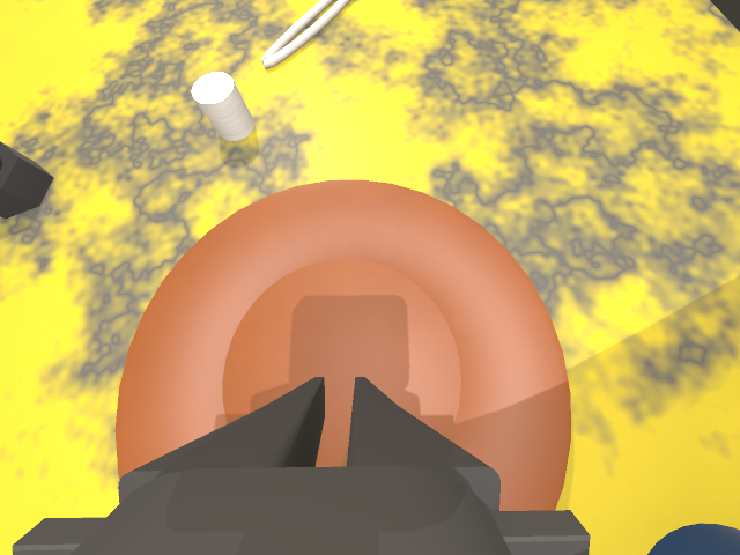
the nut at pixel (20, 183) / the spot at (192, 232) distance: 4 in.
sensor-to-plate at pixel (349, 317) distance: 6 in.
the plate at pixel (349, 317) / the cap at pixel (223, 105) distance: 6 in.
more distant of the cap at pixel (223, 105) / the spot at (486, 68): The spot at (486, 68).
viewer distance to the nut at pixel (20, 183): 7 in.
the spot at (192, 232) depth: 7 in.
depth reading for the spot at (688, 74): 8 in.
